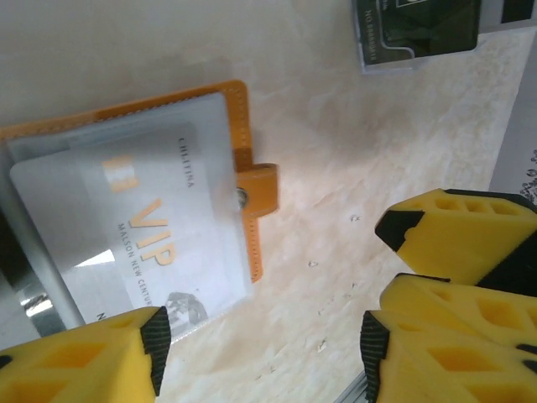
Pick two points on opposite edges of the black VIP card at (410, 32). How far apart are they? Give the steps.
Real size ≈ 5.9 cm
Edge pixels: (359, 32), (477, 32)
Size in the image = 477 - 359 = 118 px
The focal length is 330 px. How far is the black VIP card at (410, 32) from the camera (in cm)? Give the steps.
Distance from the camera = focal length * real size / size in the image = 330 * 5.9 / 118 = 16.5 cm
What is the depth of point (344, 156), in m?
0.216
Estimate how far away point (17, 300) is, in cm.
9.7
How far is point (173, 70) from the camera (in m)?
0.120
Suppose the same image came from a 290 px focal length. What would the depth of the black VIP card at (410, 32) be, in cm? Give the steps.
Distance from the camera = focal length * real size / size in the image = 290 * 5.9 / 118 = 14.5 cm
